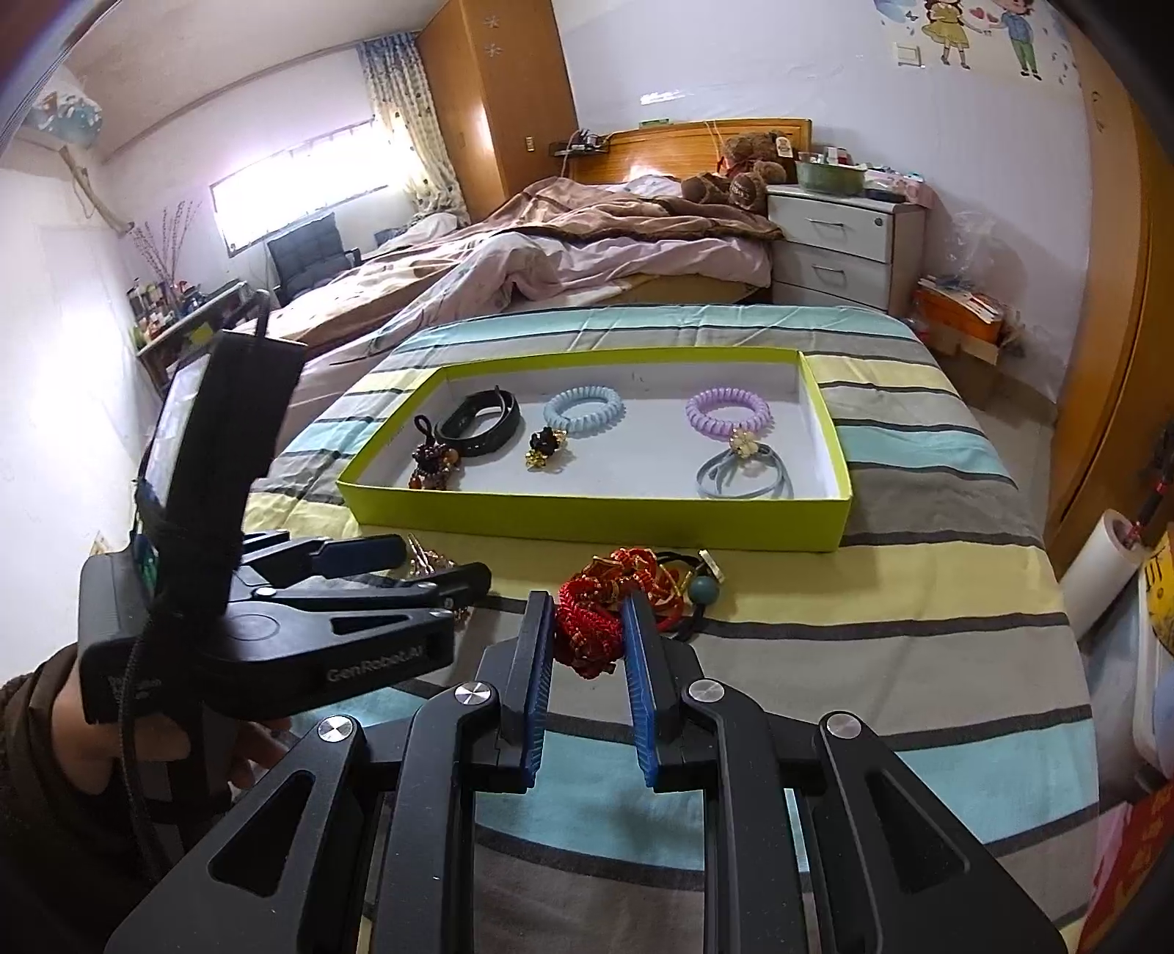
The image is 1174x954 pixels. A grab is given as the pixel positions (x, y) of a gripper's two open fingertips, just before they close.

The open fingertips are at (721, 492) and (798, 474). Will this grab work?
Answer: No

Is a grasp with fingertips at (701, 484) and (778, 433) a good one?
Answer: Yes

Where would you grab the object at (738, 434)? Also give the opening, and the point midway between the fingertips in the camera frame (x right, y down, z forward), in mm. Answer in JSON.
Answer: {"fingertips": [[699, 481], [776, 433]], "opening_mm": 65, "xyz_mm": [88, -21, 241]}

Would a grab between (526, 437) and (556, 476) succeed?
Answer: Yes

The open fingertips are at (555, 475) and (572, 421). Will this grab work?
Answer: No

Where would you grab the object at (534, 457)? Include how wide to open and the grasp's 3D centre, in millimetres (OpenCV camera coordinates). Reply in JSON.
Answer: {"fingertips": [[504, 468], [592, 437]], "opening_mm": 57, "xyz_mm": [-21, -24, 272]}

